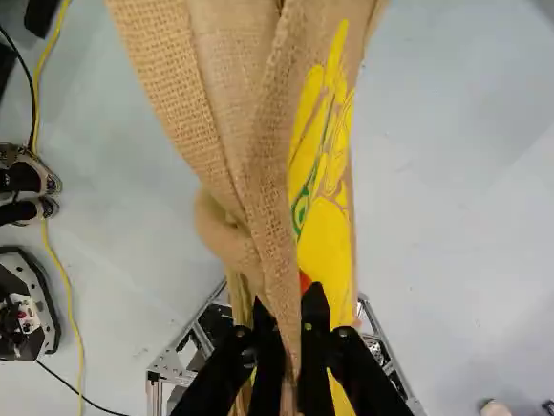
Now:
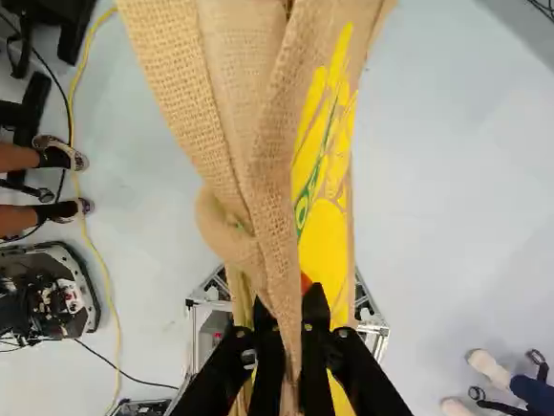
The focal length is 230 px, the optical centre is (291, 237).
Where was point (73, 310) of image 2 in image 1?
[26, 330]
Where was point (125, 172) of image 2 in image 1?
[97, 171]
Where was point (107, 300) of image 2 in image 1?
[69, 318]
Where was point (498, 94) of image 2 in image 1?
[551, 116]
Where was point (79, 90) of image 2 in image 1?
[47, 67]
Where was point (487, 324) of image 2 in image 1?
[507, 374]
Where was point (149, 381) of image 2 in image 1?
[115, 410]
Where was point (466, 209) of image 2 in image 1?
[501, 247]
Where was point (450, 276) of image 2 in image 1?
[473, 320]
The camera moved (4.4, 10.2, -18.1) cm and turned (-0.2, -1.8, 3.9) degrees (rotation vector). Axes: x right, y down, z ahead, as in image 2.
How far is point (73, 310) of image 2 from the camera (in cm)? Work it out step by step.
In image 1: (26, 330)
Lens distortion: too large to triangulate
Depth by eye: about 119.6 cm
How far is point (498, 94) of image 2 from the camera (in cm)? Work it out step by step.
In image 1: (551, 116)
Lens distortion: too large to triangulate
Depth by eye: about 88.2 cm
